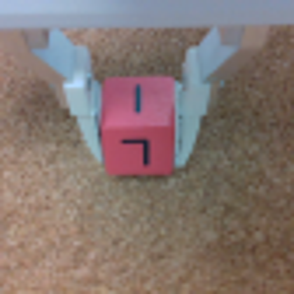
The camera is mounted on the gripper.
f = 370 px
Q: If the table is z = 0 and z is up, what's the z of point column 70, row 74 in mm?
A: 74 mm
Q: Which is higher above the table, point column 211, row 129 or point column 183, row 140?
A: Point column 183, row 140
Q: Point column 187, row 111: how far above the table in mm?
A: 48 mm
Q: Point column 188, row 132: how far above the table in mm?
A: 31 mm
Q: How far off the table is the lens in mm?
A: 176 mm
